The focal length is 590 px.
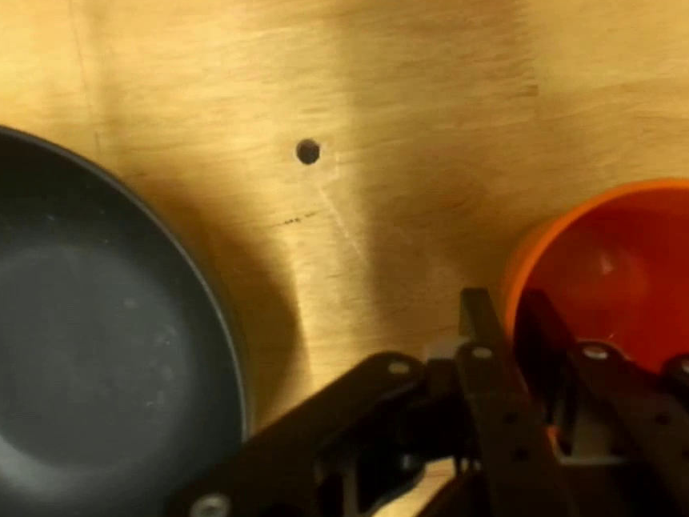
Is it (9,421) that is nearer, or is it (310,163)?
(310,163)

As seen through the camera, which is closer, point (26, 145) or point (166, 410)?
point (26, 145)

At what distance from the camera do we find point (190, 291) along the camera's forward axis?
0.752 feet

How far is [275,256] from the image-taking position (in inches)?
9.25

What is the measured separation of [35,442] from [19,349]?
0.039m

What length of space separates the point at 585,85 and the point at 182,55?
152mm

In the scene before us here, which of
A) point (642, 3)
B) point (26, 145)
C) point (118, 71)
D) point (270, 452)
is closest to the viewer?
point (270, 452)

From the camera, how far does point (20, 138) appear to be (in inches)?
6.71

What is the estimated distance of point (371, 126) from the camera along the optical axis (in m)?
0.225

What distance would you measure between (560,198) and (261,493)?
17.2cm

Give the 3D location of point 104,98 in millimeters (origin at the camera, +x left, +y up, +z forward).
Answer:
(91, 61, 237)

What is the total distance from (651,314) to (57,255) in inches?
8.98

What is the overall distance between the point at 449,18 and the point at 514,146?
0.175 feet

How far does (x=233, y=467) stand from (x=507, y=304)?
0.083 m

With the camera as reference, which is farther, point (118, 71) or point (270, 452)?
point (118, 71)

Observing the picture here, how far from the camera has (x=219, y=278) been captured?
184 millimetres

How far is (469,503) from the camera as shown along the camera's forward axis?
0.084m

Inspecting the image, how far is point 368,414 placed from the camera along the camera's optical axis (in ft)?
0.342

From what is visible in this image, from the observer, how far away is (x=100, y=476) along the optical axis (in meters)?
0.251

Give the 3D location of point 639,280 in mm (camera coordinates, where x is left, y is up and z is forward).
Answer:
(-110, -8, 210)

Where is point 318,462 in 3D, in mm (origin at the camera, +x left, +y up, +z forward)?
(4, -32, 93)

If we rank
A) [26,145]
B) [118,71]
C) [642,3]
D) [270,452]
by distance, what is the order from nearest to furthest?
[270,452]
[26,145]
[642,3]
[118,71]

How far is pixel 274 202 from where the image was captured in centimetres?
23.3
